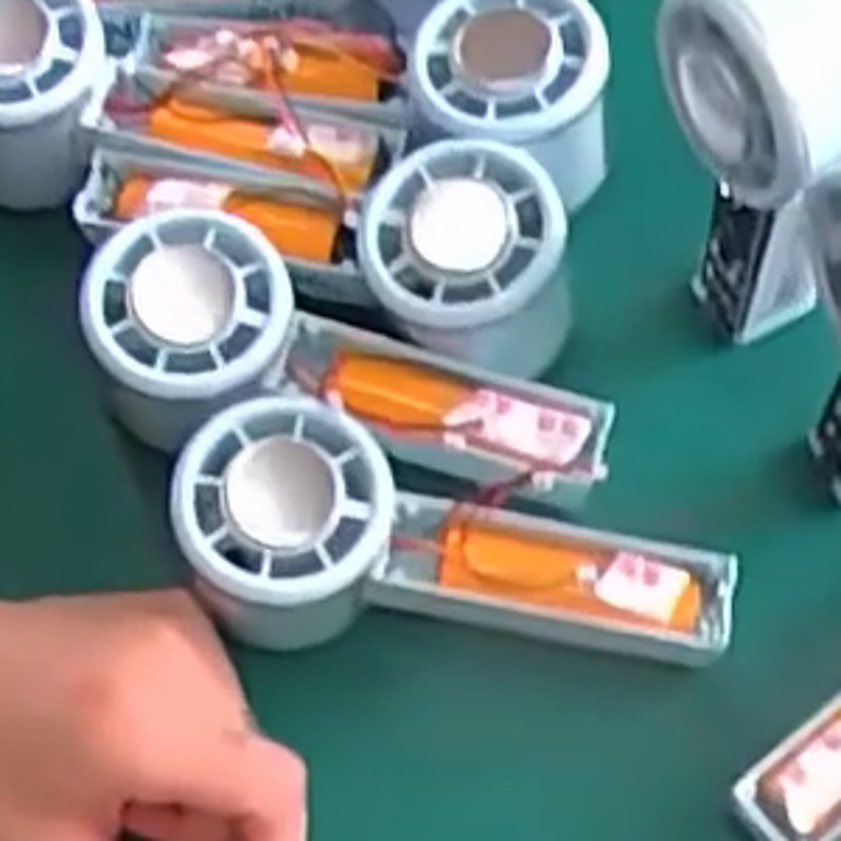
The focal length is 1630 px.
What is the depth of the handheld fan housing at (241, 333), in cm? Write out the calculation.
Opposite edges: (84, 343), (612, 409)
True span ~ 15.3 cm
Apparent span = sqrt((612 - 84)**2 + (409 - 343)**2) = 532 px
Distance = focal length * true span / apparent span = 1630 * 15.3 / 532 = 46.9 cm
